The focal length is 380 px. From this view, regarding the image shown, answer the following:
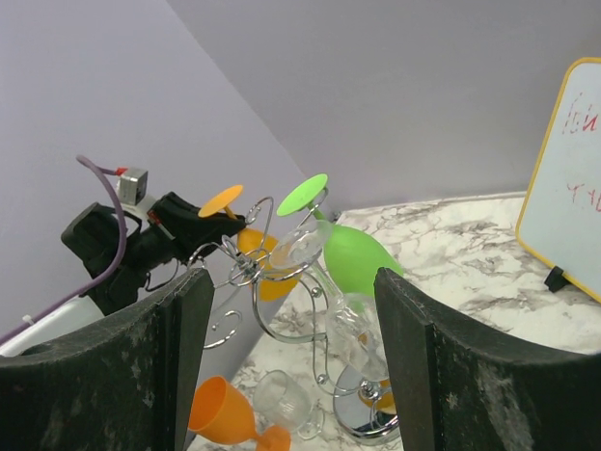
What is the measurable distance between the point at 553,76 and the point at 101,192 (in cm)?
77.7

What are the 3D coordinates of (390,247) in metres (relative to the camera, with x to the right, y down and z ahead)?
(0.197, 0.048, 0.828)

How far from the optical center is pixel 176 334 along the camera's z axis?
0.355ft

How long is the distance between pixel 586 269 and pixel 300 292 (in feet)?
1.869

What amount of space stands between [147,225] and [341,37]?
0.463 metres

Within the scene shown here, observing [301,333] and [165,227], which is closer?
[165,227]

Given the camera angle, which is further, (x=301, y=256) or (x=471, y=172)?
(x=471, y=172)

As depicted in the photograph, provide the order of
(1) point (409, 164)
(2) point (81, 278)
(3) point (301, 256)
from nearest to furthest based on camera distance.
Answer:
(3) point (301, 256)
(2) point (81, 278)
(1) point (409, 164)

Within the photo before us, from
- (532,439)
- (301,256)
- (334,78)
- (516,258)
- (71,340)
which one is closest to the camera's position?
(532,439)

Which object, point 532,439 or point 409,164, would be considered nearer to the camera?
point 532,439

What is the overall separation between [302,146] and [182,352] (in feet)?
2.904

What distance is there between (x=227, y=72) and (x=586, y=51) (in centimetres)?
69.4

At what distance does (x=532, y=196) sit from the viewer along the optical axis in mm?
576

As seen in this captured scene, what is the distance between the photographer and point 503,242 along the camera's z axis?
2.148 ft

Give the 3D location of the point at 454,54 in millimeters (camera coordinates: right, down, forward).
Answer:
(244, -271, 592)

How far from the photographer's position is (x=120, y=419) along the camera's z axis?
0.077 m

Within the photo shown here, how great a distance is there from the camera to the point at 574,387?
4.2 centimetres

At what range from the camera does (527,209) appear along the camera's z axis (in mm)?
586

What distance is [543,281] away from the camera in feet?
1.756

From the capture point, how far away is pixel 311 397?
65.9cm

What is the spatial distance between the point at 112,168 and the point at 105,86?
0.157 m

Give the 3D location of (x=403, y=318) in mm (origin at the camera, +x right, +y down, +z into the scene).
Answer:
(29, 26, 104)

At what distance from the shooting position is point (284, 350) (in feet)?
2.591
